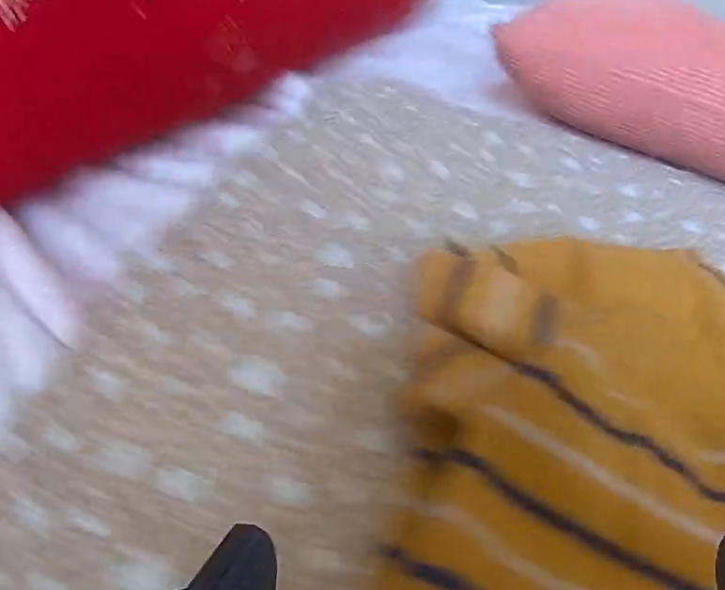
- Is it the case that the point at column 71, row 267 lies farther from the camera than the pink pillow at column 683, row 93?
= No
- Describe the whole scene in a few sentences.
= A mustard-yellow knitted garment with dark and pale stripes lies on a beige fabric covered in white spots. A red item with white fabric beside it is at the upper left, and a pink cushion-like object is at the upper right. The picture is blurry, and dark gripper tips show at the bottom edge.
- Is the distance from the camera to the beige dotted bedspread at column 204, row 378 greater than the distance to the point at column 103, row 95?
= No
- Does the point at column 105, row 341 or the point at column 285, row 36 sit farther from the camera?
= point at column 285, row 36
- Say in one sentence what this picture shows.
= It is a blurry close view of a striped yellow garment on a beige, white-spotted fabric, with red and pink items nearby.
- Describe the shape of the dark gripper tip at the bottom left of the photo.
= It is a slanted, finger-like shape with a blunt, rounded end.
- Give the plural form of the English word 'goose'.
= Geese
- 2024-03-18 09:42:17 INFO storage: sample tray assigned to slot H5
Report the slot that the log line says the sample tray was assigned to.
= Slot H5
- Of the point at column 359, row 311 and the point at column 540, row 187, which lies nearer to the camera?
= point at column 359, row 311
